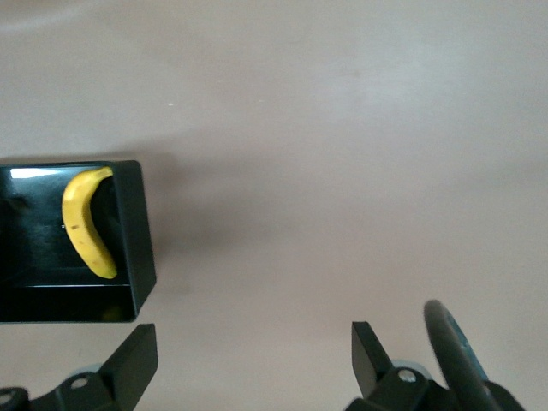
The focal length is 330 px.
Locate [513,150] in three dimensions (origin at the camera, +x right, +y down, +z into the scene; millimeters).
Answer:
(364, -87, 504)

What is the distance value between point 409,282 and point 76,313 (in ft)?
1.785

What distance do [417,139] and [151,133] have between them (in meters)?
0.420

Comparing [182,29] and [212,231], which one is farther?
[212,231]

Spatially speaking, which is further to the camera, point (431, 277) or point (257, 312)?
point (257, 312)

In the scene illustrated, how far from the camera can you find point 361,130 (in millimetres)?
512

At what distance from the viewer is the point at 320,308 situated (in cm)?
59.0

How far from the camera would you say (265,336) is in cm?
61.2

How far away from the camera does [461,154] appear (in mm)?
511

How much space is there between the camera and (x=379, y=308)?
0.582 meters

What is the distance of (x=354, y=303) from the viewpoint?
1.913 feet

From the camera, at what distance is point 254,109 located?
51.5 cm

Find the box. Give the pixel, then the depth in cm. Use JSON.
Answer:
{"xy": [137, 231], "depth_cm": 50.7}

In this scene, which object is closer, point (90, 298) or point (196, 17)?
point (196, 17)

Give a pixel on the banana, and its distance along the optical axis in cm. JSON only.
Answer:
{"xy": [86, 227], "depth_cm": 52.0}

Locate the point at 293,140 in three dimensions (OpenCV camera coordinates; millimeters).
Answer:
(27, -104, 523)

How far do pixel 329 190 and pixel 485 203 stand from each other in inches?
9.82

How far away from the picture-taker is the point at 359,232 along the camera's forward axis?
55.2 cm

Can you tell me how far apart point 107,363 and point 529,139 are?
0.608 m
